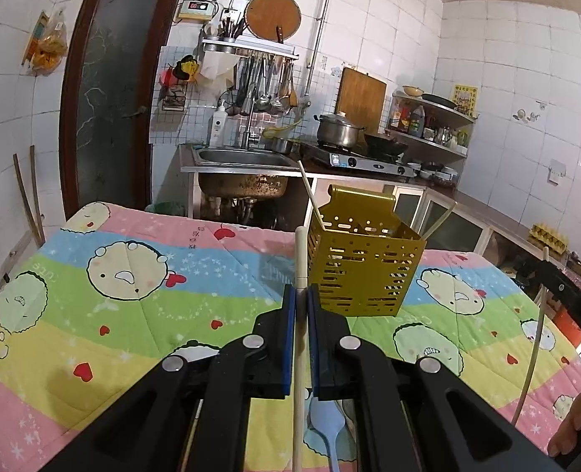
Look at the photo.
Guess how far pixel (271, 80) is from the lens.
roughly 1.36 m
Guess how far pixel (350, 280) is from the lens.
roughly 0.33 m
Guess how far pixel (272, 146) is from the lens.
roughly 1.56 m
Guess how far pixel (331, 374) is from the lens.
roughly 0.07 m
